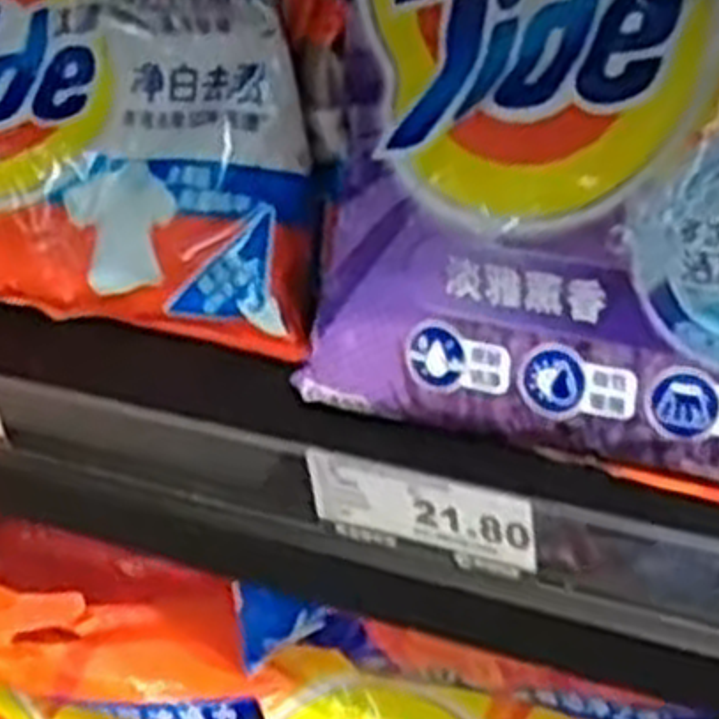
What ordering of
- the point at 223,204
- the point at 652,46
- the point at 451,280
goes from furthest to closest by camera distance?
the point at 223,204
the point at 451,280
the point at 652,46

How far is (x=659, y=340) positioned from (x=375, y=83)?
0.162 metres

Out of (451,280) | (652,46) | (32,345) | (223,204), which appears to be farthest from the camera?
(32,345)

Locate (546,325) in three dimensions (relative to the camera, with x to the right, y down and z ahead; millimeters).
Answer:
(69, -12, 520)

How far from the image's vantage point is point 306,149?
651 millimetres

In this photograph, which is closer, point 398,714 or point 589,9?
point 589,9

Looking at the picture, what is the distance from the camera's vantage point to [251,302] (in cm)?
64.3

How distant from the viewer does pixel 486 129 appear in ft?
1.746

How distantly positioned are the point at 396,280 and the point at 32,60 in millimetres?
244

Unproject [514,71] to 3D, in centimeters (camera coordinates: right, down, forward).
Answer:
(5.8, -10.6, 53.0)

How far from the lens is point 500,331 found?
0.531m

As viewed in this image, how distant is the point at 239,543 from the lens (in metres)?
0.568

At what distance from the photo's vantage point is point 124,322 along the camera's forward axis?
2.230 ft

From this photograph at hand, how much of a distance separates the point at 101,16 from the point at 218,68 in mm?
63

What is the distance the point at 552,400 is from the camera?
1.722ft

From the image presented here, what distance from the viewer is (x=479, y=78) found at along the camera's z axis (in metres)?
0.544

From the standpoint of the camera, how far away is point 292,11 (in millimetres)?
646

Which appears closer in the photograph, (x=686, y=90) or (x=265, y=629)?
(x=686, y=90)

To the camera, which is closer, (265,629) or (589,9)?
(589,9)

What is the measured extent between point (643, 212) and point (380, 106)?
13.1 cm

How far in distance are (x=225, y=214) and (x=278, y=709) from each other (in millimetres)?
236

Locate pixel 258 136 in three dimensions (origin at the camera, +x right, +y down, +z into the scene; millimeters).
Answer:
(-44, -98, 643)

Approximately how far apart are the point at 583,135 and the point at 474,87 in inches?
2.29
